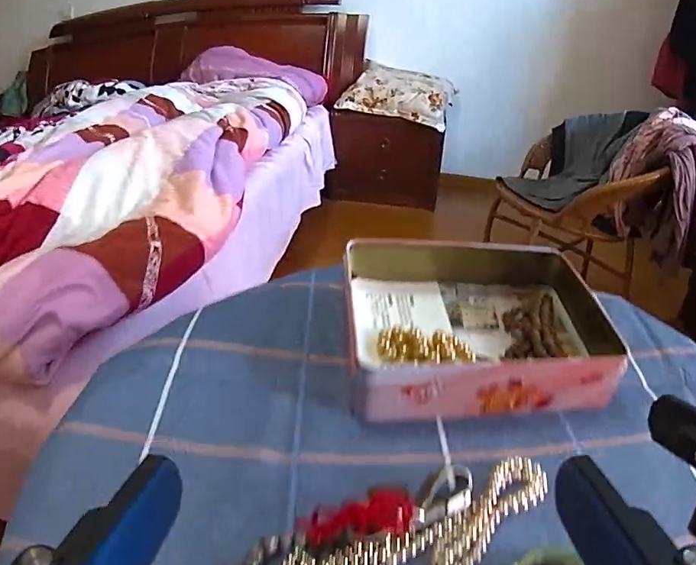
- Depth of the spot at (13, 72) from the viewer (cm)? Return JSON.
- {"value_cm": 232.8}
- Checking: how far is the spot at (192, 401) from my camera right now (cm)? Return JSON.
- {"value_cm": 28.3}
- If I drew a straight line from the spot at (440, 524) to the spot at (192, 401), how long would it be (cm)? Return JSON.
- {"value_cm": 17.1}
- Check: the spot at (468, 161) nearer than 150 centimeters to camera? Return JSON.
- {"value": false}
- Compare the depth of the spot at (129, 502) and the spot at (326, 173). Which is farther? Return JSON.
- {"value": "spot at (326, 173)"}
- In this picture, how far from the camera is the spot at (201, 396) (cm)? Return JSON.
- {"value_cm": 28.8}
